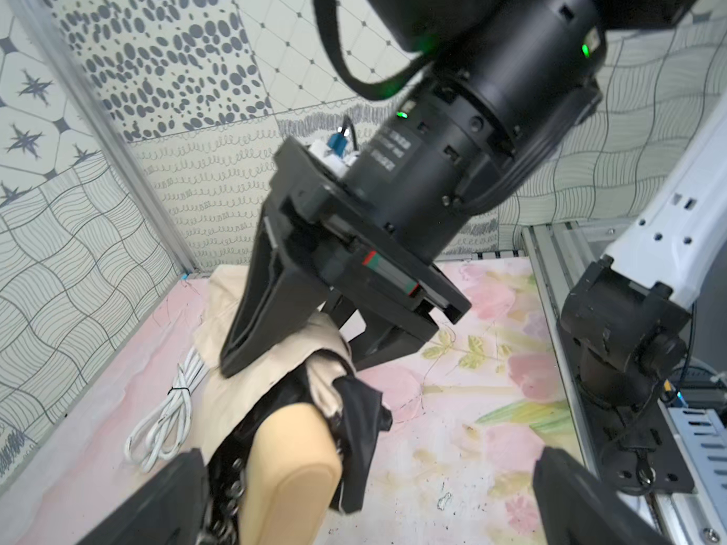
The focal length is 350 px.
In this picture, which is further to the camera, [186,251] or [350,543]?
[186,251]

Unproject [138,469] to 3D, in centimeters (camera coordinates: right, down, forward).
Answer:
(-28.5, 23.4, 45.4)

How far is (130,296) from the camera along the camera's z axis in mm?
709

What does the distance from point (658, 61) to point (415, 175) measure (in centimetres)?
53.0

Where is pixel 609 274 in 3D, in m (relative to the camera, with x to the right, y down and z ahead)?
(0.213, 0.001, 0.301)

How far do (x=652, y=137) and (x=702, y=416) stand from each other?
367 millimetres

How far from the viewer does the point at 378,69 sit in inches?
20.35

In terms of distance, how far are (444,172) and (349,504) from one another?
121mm

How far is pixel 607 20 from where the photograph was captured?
140 millimetres

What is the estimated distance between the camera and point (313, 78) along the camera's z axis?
542 mm

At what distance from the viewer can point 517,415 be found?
0.391 meters

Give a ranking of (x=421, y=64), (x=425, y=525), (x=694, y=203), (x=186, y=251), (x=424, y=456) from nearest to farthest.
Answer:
(x=421, y=64)
(x=694, y=203)
(x=425, y=525)
(x=424, y=456)
(x=186, y=251)

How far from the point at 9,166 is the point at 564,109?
28.74 inches

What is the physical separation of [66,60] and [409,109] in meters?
0.726

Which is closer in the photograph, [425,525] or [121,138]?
[425,525]

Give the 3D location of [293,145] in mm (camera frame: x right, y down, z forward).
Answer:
(-29, -50, 148)

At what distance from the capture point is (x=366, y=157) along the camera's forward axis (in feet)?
0.484

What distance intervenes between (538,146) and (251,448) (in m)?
0.157

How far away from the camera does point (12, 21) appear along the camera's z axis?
1.802ft

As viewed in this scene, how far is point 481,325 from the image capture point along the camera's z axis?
1.623 ft

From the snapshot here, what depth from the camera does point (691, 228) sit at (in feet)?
0.863

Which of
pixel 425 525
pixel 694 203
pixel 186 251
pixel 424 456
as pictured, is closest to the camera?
pixel 694 203

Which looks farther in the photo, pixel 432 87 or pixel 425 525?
pixel 425 525
